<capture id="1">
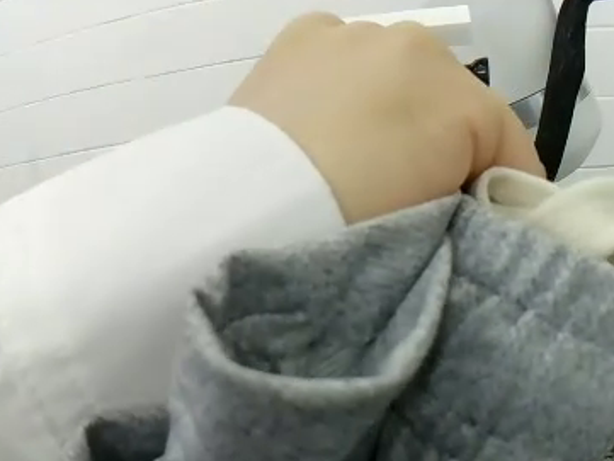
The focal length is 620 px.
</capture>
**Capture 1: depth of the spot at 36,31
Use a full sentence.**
The depth of the spot at 36,31 is 1.83 metres.

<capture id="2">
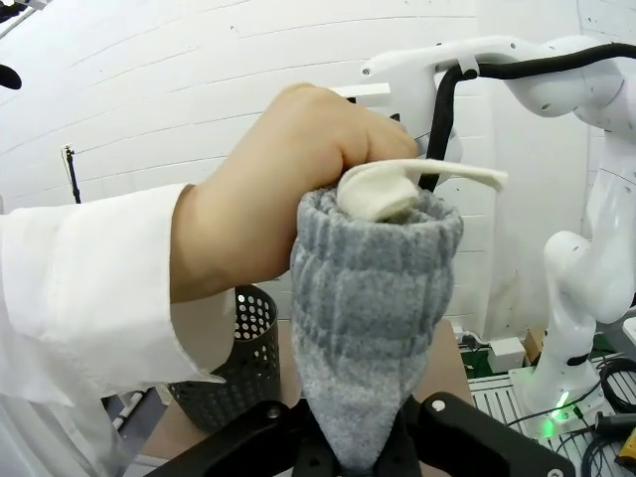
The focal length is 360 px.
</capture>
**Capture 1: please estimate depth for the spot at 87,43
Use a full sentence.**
The depth of the spot at 87,43 is 1.81 metres.

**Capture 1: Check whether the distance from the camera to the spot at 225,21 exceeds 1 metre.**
yes

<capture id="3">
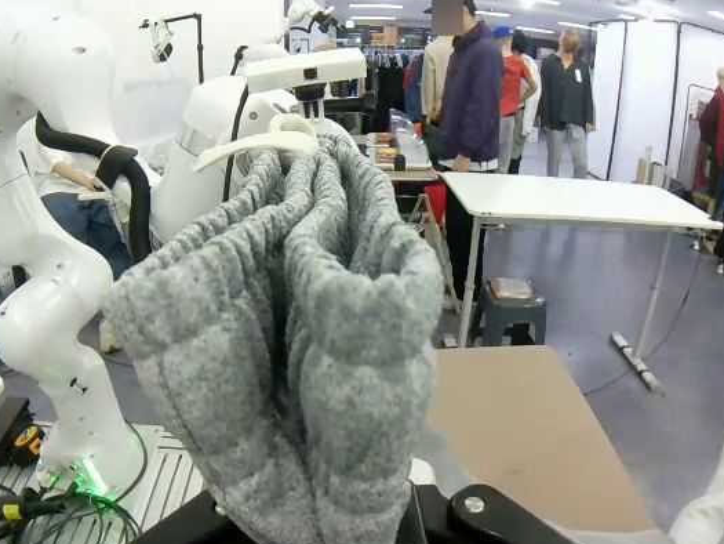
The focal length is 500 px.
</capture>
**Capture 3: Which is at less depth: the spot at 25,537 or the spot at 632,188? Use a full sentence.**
The spot at 25,537 and the spot at 632,188 differ in depth, and the closer of them is the spot at 25,537.

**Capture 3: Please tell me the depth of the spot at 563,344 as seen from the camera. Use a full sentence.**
The spot at 563,344 has a depth from the camera of 2.46 metres.

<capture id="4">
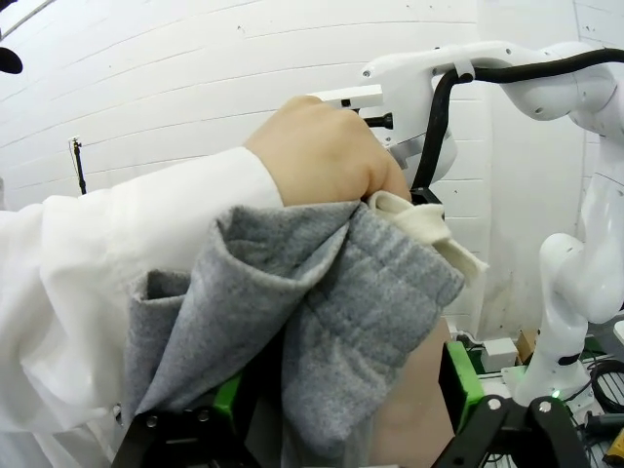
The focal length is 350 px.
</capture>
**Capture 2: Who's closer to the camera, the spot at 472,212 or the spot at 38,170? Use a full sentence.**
Between the spot at 38,170 and the spot at 472,212, the nearer to the camera turns out to be the spot at 472,212.

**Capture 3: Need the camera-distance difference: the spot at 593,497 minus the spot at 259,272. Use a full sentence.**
The additional distance from the camera to the spot at 593,497, beyond the spot at 259,272, is 0.49 metres.

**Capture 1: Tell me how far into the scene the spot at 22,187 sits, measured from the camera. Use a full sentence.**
The spot at 22,187 is at a depth of 1.97 metres.

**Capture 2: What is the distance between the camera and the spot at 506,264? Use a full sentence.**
The spot at 506,264 appears at a camera distance of 1.67 metres.

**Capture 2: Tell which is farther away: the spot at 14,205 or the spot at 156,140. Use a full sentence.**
When the spot at 14,205 and the spot at 156,140 are compared by camera distance, the farther is the spot at 14,205.

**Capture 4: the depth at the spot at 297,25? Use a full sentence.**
Seen from the camera, the spot at 297,25 lies at a depth of 1.55 metres.

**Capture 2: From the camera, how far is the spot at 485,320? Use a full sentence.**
The camera's distance to the spot at 485,320 comes out to 1.78 metres.

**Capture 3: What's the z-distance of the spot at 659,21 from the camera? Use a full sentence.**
As far as I can tell, the spot at 659,21 is 4.48 metres from the camera.

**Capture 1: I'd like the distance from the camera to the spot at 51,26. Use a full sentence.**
The spot at 51,26 is at a depth of 1.82 metres.

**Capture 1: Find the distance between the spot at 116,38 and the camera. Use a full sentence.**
The distance from the camera to the spot at 116,38 is 1.80 metres.

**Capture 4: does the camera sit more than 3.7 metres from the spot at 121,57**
no

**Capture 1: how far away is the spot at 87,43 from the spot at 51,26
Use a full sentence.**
The distance from the spot at 51,26 to the spot at 87,43 is 0.15 metres.

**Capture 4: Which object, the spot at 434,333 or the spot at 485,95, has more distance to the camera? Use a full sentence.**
Depth comparison of the spot at 434,333 and the spot at 485,95: the farther is the spot at 485,95.

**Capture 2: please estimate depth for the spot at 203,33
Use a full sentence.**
The scene depth at the spot at 203,33 is 1.57 metres.

